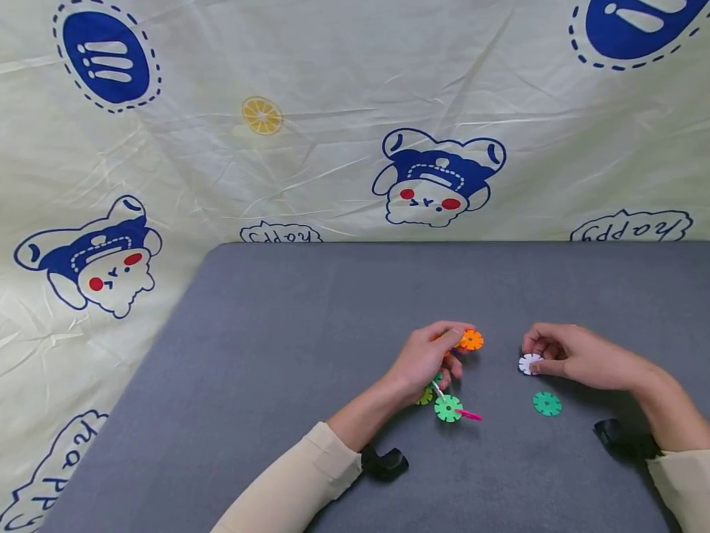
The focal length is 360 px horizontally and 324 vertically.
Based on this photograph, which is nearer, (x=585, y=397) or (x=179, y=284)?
(x=585, y=397)

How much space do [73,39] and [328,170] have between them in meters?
0.361

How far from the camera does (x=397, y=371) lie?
0.417m

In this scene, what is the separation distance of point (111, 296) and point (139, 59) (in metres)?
0.383

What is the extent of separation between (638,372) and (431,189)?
0.379 metres

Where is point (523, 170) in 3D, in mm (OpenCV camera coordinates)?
(243, -155, 518)

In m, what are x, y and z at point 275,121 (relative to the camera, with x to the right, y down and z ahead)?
(-0.117, -0.236, 0.532)

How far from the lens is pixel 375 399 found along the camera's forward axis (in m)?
0.402

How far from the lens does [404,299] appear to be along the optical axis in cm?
61.3

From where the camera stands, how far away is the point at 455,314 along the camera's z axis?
576 mm

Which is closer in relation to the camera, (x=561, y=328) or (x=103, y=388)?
(x=561, y=328)

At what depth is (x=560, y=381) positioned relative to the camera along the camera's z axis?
0.474 metres

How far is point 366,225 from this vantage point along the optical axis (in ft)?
2.254

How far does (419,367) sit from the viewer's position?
41.8cm

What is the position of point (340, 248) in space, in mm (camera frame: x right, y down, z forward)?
(-29, -40, 740)

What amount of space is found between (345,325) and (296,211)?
262 millimetres

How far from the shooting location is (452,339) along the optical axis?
17.60 inches

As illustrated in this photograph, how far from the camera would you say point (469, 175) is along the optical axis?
543 millimetres

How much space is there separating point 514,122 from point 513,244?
271 mm

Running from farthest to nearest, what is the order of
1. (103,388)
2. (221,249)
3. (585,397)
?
(221,249), (103,388), (585,397)

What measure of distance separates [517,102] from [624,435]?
45.0 cm

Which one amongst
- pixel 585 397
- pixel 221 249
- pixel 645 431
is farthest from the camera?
pixel 221 249

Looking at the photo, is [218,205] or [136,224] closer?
[136,224]
